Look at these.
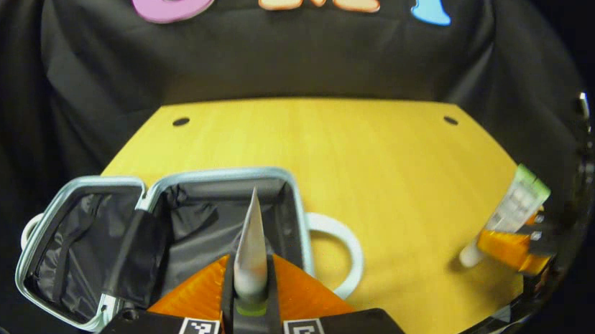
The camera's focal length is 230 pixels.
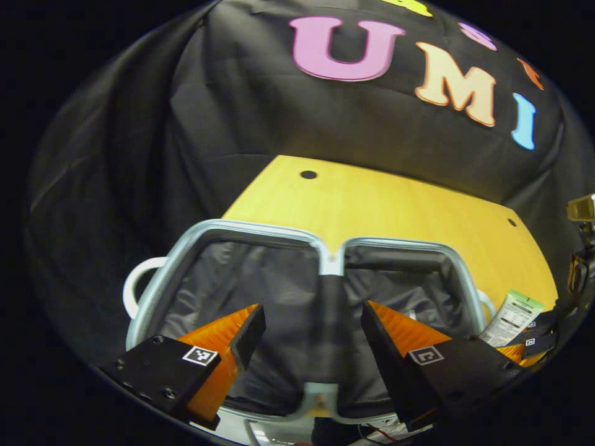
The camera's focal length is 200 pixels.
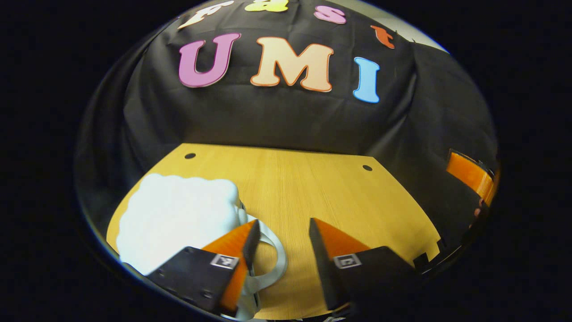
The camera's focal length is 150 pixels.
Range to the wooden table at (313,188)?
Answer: Seen from the camera, the wooden table at (313,188) lies at a depth of 44.8 cm.
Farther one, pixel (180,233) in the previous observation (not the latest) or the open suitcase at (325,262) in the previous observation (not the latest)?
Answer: Between pixel (180,233) in the previous observation (not the latest) and the open suitcase at (325,262) in the previous observation (not the latest), the object deeper in the scene is pixel (180,233) in the previous observation (not the latest).
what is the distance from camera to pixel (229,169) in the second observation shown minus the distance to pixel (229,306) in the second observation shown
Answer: The depth gap between pixel (229,306) in the second observation shown and the farther pixel (229,169) in the second observation shown is 48.8 cm.
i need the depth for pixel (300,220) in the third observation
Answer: Pixel (300,220) in the third observation lies at roughly 32.7 cm from the camera.
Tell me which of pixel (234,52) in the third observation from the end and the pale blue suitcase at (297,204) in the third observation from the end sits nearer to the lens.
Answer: In the depth comparison of pixel (234,52) in the third observation from the end and the pale blue suitcase at (297,204) in the third observation from the end, the closer one is the pale blue suitcase at (297,204) in the third observation from the end.
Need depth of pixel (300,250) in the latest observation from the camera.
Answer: From the lens, pixel (300,250) in the latest observation is about 24.9 cm away.
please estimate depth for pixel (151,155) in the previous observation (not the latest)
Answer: The camera is separated from pixel (151,155) in the previous observation (not the latest) by 48.9 cm.
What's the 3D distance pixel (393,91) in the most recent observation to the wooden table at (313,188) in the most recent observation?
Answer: Pixel (393,91) in the most recent observation and the wooden table at (313,188) in the most recent observation sit about 74.3 cm from each other.
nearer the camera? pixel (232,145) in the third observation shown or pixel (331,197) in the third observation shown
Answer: Between pixel (232,145) in the third observation shown and pixel (331,197) in the third observation shown, the one more in the foreground is pixel (331,197) in the third observation shown.
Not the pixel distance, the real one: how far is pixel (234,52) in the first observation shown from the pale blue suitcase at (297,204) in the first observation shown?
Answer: The pale blue suitcase at (297,204) in the first observation shown lies at a distance from pixel (234,52) in the first observation shown of about 52.2 cm.
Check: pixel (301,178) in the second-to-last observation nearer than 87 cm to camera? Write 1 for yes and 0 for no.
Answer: 1
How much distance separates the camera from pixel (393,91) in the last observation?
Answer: The z-distance from the camera to pixel (393,91) in the last observation is 52.0 cm.
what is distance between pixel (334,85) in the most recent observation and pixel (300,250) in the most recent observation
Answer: Measured point to point, pixel (334,85) in the most recent observation and pixel (300,250) in the most recent observation are 67.4 cm apart.
